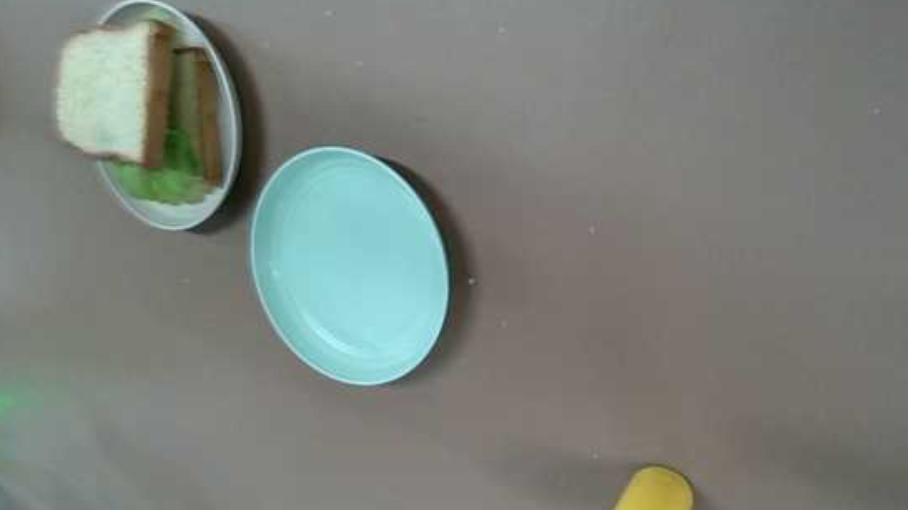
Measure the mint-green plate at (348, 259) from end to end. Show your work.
Real span ≈ 19.7 cm
Edge pixels: (350, 150), (350, 382)
Span in pixels = 382 − 150 = 232 px
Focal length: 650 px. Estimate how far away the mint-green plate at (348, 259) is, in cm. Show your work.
Depth = focal length × real span / span in pixels = 650 × 19.7 / 232 = 55.2 cm
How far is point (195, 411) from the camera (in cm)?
71.4
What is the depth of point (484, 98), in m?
0.460
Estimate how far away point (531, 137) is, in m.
0.453
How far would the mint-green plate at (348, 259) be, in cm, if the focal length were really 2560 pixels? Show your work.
Depth = focal length × real span / span in pixels = 2560 × 19.7 / 232 = 217.4 cm
